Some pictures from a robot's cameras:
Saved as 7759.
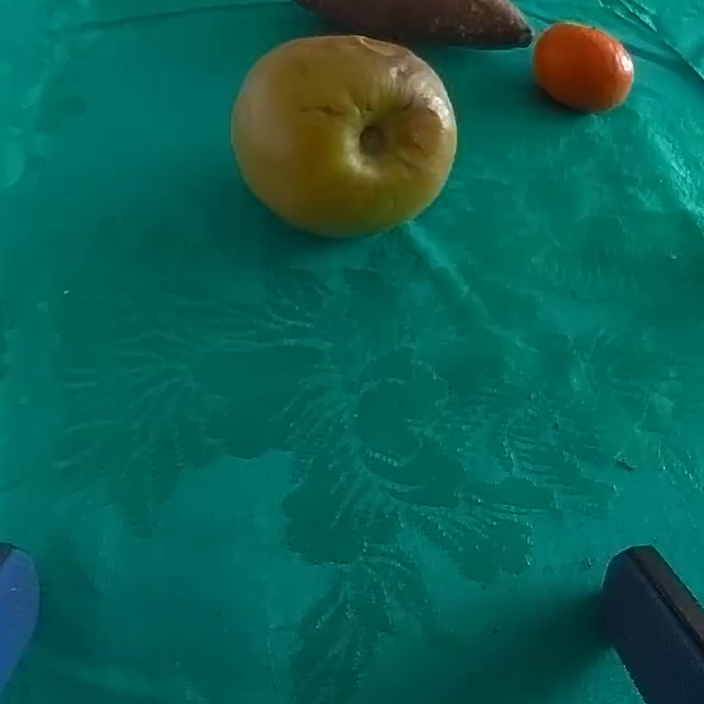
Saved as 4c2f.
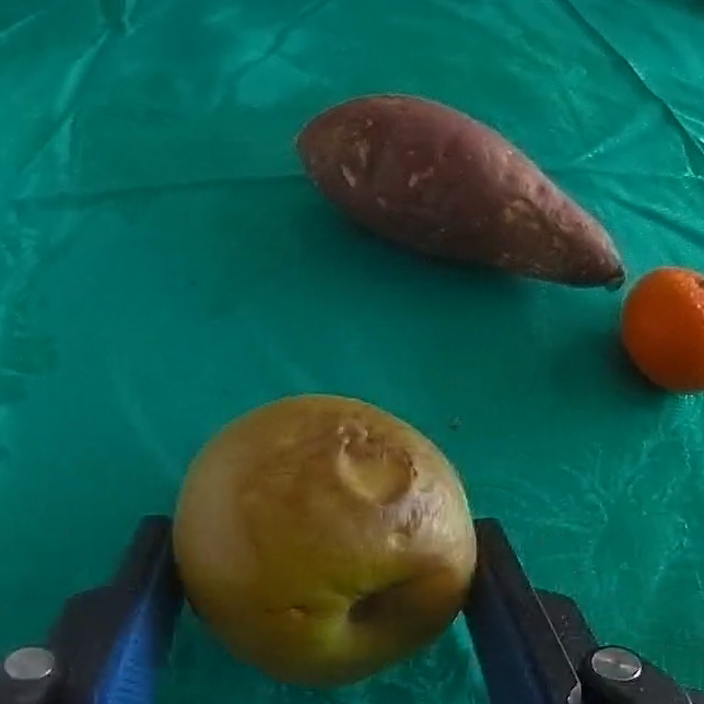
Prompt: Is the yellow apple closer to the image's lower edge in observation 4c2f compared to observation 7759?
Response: yes

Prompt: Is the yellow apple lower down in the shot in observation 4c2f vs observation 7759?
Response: yes

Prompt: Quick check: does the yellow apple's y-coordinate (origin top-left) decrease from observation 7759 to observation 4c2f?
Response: no

